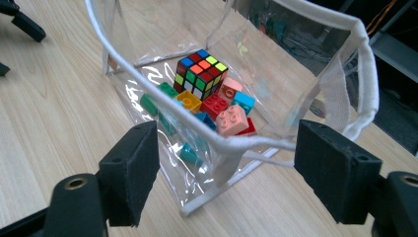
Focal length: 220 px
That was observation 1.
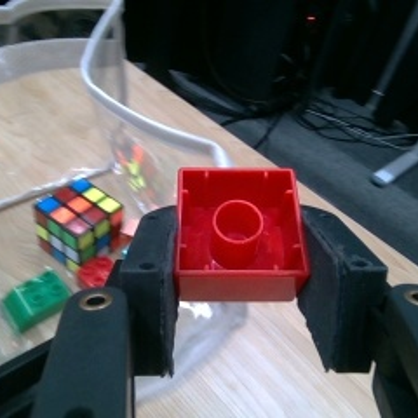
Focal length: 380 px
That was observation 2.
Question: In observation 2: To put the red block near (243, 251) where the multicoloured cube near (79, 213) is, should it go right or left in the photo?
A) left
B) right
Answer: A

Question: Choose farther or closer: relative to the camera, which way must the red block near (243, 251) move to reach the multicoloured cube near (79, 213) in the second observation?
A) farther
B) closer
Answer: A

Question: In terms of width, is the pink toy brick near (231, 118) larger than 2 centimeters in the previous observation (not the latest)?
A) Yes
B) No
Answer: A

